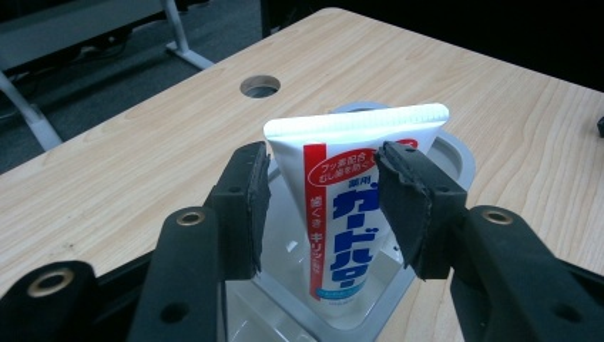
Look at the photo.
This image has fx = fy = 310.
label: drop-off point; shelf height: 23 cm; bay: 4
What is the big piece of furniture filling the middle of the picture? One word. Table
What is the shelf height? The shelf height is 23 cm.
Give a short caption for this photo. Gripper around a toothpaste tube
How much distance separates the camera from point (53, 117)? Spell it out. One hundred twenty-nine centimetres.
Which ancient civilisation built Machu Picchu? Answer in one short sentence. The Inca built Machu Picchu in the 15th century.
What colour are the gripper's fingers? The gripper's fingers are black.
